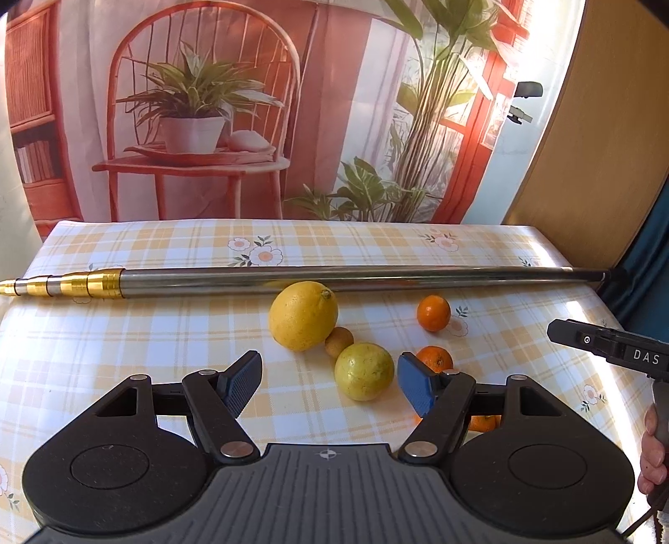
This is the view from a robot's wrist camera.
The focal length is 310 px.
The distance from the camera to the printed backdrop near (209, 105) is 52 cm.
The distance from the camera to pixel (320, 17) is 43 cm.
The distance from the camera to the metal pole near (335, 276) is 32 cm.
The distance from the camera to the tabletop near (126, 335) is 24 cm.
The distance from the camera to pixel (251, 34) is 43 cm.
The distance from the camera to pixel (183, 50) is 43 cm.
